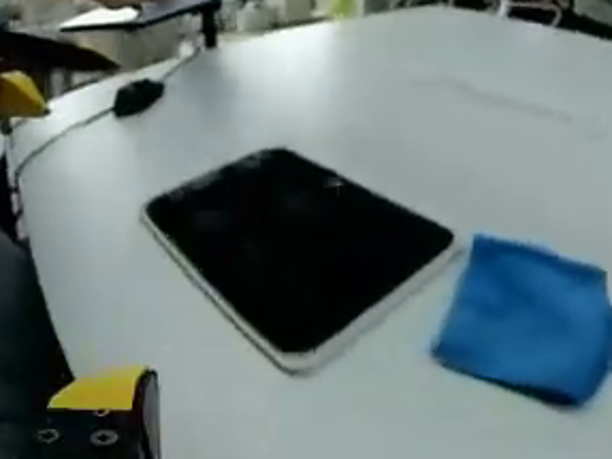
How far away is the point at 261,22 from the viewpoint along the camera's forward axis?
479.8cm

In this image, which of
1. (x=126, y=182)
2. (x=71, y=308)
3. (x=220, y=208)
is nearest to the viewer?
(x=71, y=308)

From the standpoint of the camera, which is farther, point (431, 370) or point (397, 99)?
point (397, 99)

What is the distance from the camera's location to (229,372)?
0.808 feet

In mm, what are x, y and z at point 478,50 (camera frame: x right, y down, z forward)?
(319, -339, 757)

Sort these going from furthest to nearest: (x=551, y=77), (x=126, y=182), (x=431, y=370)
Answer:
(x=551, y=77), (x=126, y=182), (x=431, y=370)

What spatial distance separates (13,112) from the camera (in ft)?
0.841

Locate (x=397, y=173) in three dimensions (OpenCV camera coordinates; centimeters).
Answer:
(8.4, -5.1, 40.5)

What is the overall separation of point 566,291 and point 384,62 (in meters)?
0.564

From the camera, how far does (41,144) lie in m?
0.555

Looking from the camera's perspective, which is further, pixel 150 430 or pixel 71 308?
pixel 71 308

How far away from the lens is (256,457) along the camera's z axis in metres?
0.201

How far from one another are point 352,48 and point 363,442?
75.1cm

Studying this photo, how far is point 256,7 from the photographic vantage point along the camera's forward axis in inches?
186.34

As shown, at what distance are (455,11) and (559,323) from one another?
1.146 meters

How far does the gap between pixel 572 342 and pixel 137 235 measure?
0.328m

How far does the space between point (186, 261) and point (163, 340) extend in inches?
2.78

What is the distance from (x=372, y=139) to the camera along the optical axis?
0.468 meters

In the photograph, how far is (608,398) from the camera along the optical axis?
0.191 metres

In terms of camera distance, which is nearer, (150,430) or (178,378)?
(150,430)

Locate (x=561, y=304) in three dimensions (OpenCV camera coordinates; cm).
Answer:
(14.8, 4.8, 23.3)

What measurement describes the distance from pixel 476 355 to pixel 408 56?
635 millimetres

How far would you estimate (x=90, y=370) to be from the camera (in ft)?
0.821
